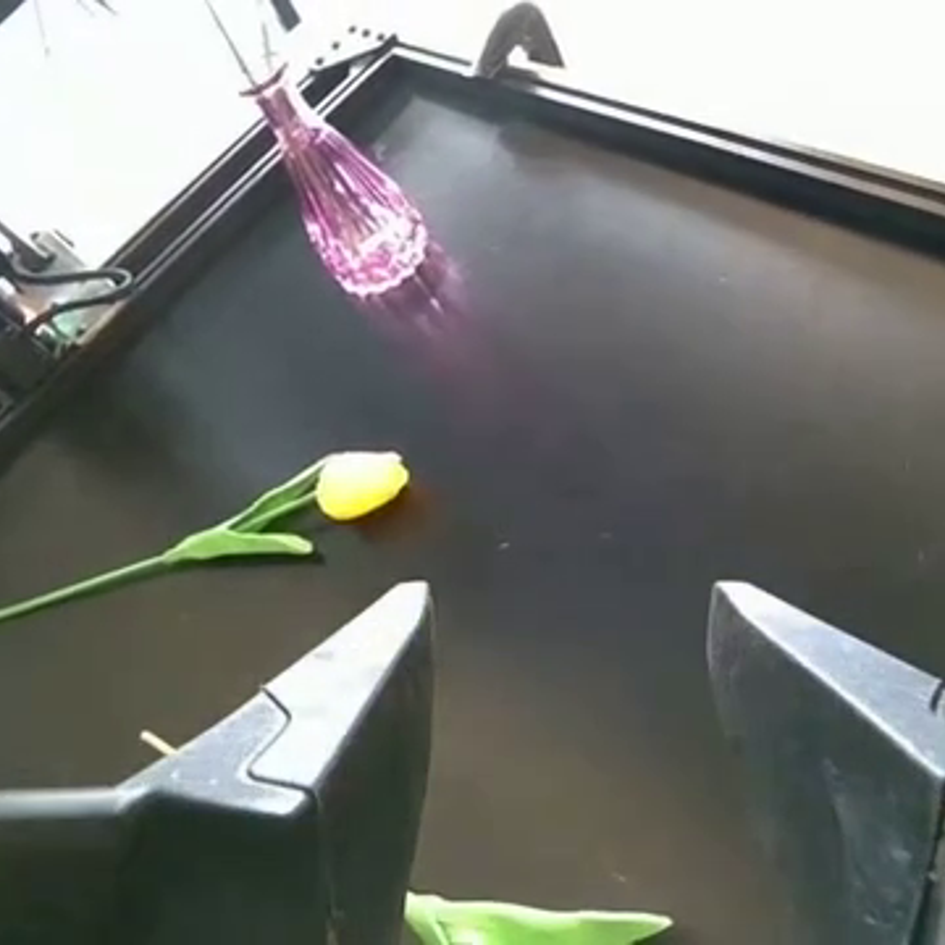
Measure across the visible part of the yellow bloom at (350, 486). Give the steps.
Real size: about 4.7 cm
Edges: (316, 486), (402, 486)
Apparent size = 402 - 316 = 86 px
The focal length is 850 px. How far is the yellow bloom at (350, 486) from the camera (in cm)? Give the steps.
Distance from the camera = focal length * real size / apparent size = 850 * 4.7 / 86 = 46.5 cm
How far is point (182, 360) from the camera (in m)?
0.60
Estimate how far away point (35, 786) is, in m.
0.45
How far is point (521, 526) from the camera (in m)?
0.43
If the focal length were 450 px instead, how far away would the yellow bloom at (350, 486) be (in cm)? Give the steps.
Distance from the camera = focal length * real size / apparent size = 450 * 4.7 / 86 = 24.6 cm
